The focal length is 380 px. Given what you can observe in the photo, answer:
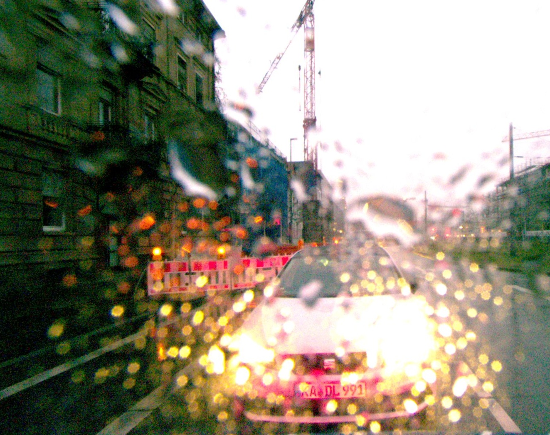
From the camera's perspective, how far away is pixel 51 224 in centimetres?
1405

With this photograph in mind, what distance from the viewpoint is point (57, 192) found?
13.8 metres

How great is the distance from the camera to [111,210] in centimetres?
1712

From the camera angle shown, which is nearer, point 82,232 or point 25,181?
point 25,181

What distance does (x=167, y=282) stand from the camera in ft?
36.8

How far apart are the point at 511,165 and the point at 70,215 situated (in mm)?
25853

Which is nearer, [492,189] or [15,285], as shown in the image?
[15,285]

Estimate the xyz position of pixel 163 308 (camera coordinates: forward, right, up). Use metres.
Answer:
(10.99, -2.80, -2.48)

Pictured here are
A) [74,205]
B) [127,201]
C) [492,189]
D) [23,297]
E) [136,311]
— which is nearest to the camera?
[136,311]

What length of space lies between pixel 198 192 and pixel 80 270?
32.2ft

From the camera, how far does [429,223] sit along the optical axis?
57.9m

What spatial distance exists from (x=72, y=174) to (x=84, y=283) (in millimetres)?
3579

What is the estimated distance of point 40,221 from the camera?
42.7ft

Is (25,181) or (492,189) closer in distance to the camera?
(25,181)

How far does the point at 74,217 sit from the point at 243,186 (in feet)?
41.3

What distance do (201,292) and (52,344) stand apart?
4.39 meters

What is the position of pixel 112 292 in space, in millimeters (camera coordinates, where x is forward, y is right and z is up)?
(12760, -4630, -2314)

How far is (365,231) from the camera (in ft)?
61.2

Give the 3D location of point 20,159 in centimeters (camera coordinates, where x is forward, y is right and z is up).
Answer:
(1238, -662, 151)

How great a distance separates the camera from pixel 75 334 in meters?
7.93

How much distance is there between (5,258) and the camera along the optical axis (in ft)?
38.6

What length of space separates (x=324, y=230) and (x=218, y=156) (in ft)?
44.5

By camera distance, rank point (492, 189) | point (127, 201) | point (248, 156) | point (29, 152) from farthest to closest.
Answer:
point (492, 189)
point (248, 156)
point (127, 201)
point (29, 152)
